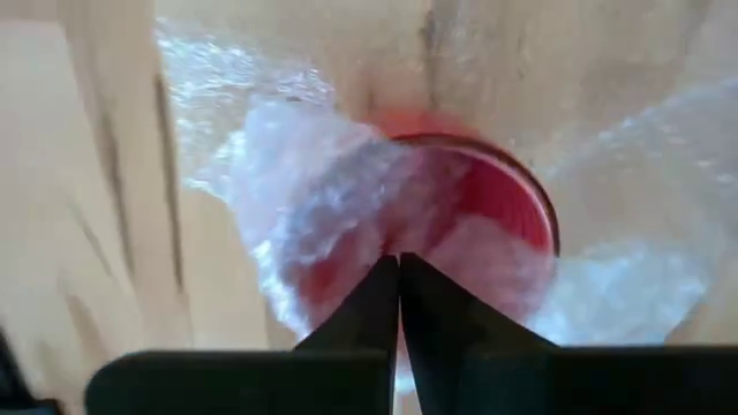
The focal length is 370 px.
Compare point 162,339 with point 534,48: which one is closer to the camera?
point 534,48
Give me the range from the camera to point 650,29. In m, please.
0.189
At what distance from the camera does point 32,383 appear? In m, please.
0.292
